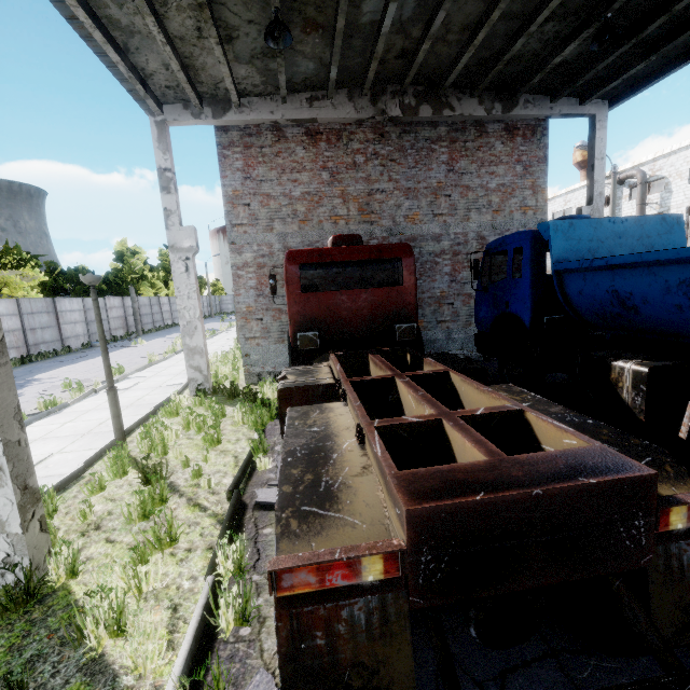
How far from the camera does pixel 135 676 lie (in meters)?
2.60

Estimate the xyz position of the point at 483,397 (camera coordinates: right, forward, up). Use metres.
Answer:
(1.42, 3.53, -0.53)

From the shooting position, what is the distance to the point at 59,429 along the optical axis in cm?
820

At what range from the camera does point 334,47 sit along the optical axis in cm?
763

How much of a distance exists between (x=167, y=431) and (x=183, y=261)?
17.1 feet

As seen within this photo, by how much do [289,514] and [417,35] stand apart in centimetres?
1038

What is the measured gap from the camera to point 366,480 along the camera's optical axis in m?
2.39

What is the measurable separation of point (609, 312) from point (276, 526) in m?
6.15

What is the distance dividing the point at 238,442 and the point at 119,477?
6.44ft

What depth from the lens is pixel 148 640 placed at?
274 cm

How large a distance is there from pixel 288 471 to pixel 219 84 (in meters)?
10.1

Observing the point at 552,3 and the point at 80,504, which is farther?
the point at 552,3

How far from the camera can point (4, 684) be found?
251cm

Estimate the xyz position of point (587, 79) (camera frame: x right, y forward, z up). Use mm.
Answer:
(6495, 9258, 7131)

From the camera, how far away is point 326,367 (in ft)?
19.7

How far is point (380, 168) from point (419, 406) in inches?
381

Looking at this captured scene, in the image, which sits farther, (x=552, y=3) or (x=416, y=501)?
(x=552, y=3)

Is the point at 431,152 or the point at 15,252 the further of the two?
the point at 15,252

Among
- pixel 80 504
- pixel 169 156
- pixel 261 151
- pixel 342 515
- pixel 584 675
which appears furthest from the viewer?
pixel 261 151

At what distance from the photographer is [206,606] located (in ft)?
9.97

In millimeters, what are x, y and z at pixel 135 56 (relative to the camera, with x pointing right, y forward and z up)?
(-4497, 7398, 6185)

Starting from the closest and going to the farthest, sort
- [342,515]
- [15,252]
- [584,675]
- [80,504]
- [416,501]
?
[416,501]
[342,515]
[584,675]
[80,504]
[15,252]

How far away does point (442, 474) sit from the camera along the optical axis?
198cm
